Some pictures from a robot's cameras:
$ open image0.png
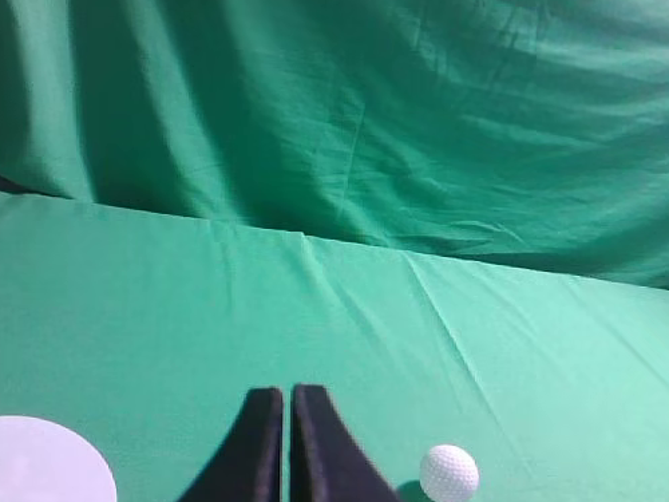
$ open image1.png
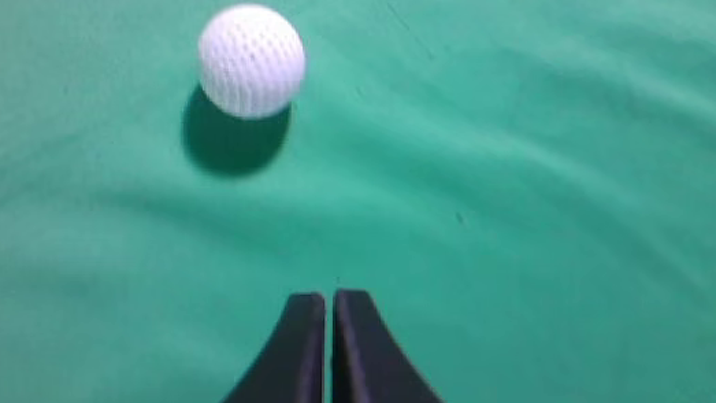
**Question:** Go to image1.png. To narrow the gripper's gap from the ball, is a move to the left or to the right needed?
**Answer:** Left

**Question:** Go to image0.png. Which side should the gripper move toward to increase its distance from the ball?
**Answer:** Left

